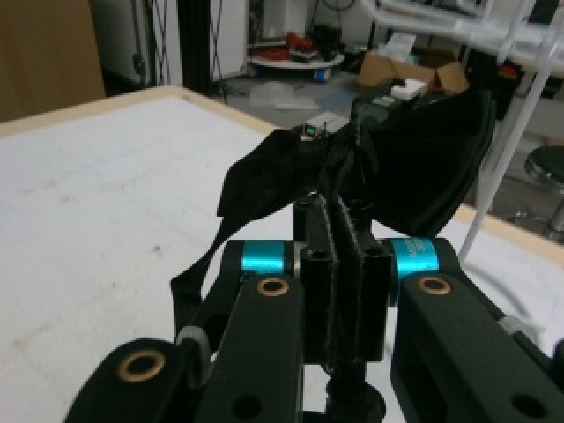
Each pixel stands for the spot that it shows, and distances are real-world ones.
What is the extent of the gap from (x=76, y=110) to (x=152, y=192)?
0.27 m

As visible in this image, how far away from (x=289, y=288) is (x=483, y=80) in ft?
9.14

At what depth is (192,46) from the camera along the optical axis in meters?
1.37

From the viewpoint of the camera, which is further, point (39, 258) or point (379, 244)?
point (39, 258)

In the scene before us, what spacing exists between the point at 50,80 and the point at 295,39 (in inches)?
69.63

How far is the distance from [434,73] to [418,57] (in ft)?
1.06

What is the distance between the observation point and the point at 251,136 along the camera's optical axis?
1.785ft

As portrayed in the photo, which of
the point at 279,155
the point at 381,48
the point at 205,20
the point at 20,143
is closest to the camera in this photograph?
the point at 279,155

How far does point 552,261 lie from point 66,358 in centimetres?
42.5

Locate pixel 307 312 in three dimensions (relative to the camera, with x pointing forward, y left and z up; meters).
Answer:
(0.080, -0.005, -0.021)

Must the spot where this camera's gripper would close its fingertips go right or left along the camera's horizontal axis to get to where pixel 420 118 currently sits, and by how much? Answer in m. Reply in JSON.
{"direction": "right", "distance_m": 0.028}

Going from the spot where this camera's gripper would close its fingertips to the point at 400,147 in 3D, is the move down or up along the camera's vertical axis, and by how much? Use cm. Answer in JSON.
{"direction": "up", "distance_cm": 2.5}

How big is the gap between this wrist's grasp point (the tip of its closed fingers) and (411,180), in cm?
3.0

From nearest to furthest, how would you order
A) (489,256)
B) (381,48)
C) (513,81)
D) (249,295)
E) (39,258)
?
(249,295)
(39,258)
(489,256)
(513,81)
(381,48)

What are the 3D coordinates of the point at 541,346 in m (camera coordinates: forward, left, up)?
(0.284, -0.197, -0.102)

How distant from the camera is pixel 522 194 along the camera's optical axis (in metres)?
1.78

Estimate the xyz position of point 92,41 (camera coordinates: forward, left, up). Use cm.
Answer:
(180.6, 89.2, 80.1)

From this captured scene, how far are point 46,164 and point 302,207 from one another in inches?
17.25

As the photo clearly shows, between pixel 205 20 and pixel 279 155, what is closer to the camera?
pixel 279 155

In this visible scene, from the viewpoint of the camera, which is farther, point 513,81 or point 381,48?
point 381,48

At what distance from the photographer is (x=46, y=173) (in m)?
0.43

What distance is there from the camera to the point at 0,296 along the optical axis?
0.940 feet

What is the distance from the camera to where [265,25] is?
10.172ft

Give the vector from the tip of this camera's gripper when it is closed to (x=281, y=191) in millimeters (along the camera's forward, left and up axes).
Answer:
(24, 11, 14)

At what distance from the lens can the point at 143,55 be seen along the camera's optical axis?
2.12 m

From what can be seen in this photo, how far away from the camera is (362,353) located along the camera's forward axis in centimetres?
8.3

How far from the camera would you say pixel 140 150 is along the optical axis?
0.49m
